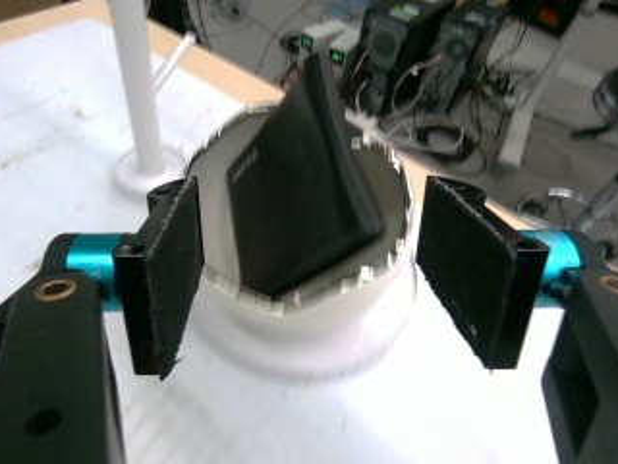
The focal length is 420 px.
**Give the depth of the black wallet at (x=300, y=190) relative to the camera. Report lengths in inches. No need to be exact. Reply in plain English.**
Looks like 8 in.

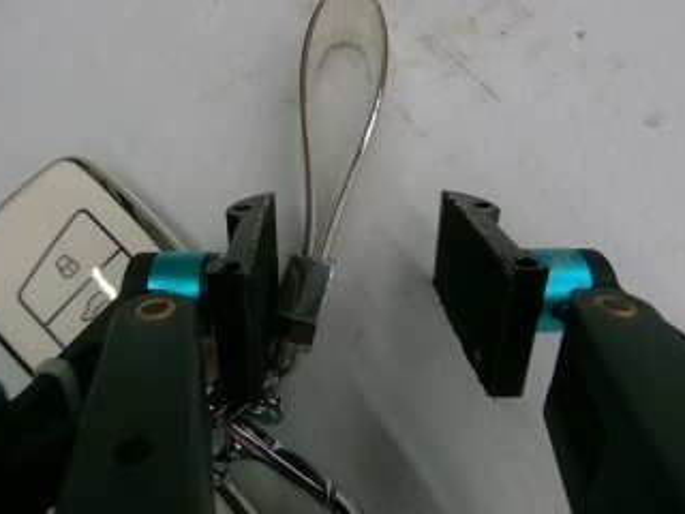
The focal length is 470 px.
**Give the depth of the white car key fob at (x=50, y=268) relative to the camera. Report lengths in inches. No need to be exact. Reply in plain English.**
Looks like 4 in.

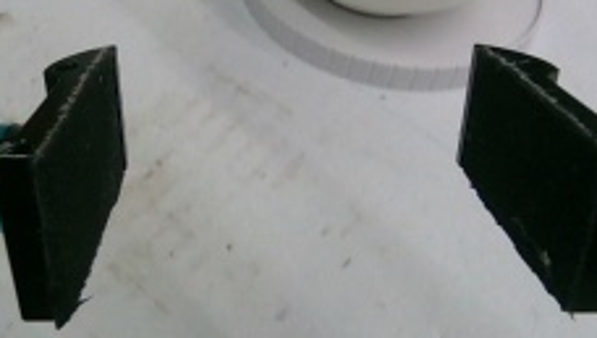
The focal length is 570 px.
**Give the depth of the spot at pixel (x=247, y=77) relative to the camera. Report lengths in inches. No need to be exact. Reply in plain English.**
Looks like 10 in.

